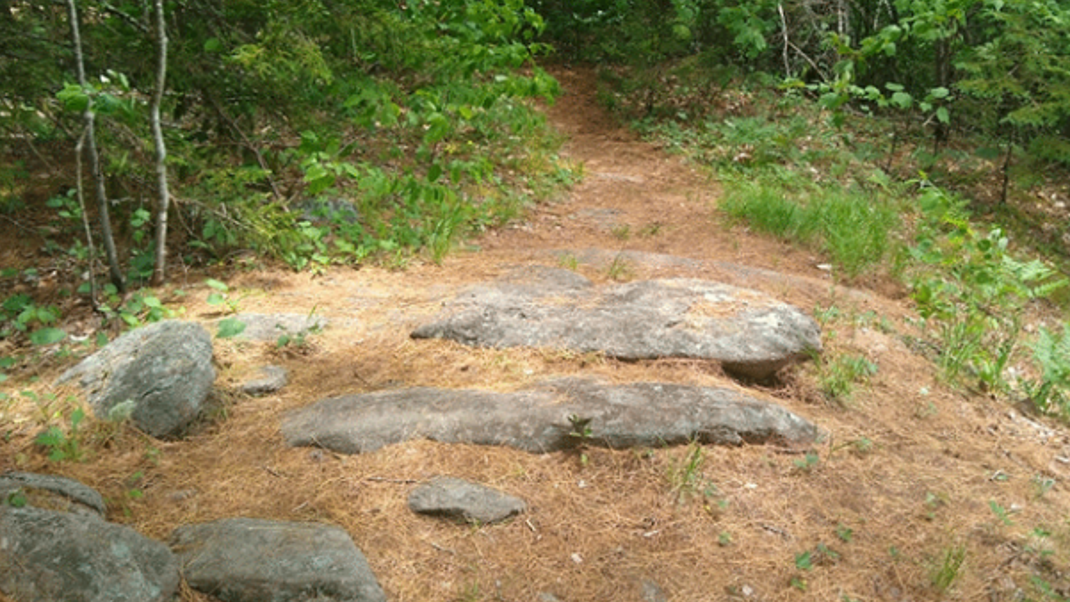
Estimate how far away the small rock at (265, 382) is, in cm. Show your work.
Opposite edges: (243, 394), (284, 369)
Physical span ≈ 22.1 cm
Span in pixels = √((284 - 243)² + (394 - 369)²) = 48 px
Focal length ≈ 800 px
Depth = focal length · physical span / span in pixels = 800 · 22.1 / 48 = 368.3 cm
